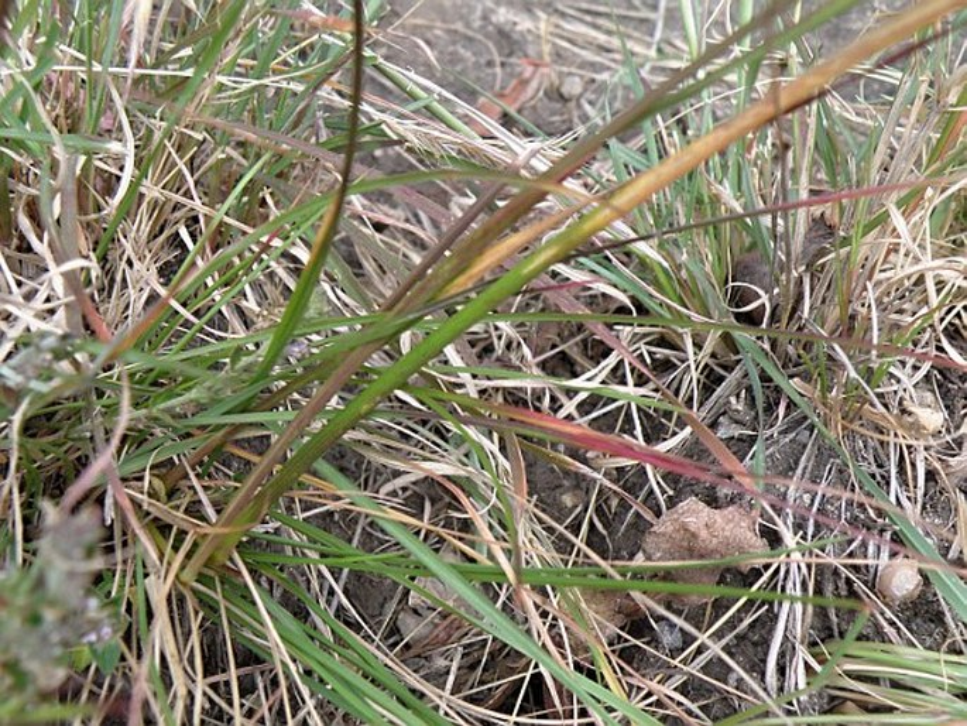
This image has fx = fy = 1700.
teleop here, will the clump of dirt at pixel column 702, row 540 fit between the pads at 4 centimeters open? Yes or no? yes
For this image, determine the depth of the clump of dirt at pixel column 702, row 540. Answer in cm. Digits only. 40.9
